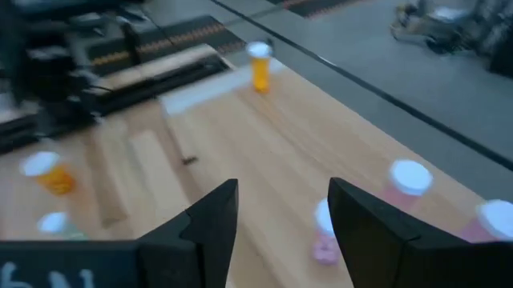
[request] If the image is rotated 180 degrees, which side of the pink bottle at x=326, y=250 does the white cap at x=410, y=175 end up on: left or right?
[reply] left
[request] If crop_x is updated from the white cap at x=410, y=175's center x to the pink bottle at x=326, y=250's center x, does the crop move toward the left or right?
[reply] left
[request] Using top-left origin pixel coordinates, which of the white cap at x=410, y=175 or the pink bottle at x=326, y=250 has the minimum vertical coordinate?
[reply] the white cap
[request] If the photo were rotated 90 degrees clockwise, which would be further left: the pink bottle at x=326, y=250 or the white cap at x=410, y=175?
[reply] the pink bottle
